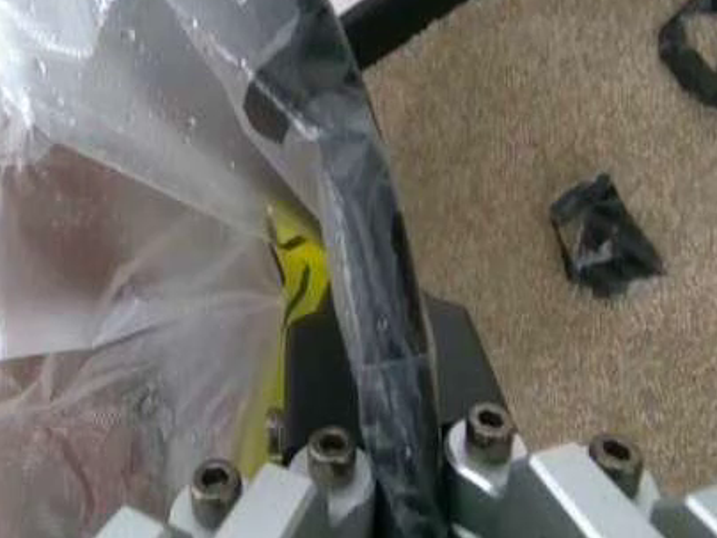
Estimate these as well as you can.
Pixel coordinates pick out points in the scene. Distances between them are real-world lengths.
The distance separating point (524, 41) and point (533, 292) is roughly 14.7 centimeters.
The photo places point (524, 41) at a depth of 45.3 centimeters.
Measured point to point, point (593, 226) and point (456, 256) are 9.2 centimeters apart.
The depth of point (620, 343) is 38.0 centimeters.
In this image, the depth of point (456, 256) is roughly 43.7 centimeters.
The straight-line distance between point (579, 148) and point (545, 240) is 5.4 centimeters.
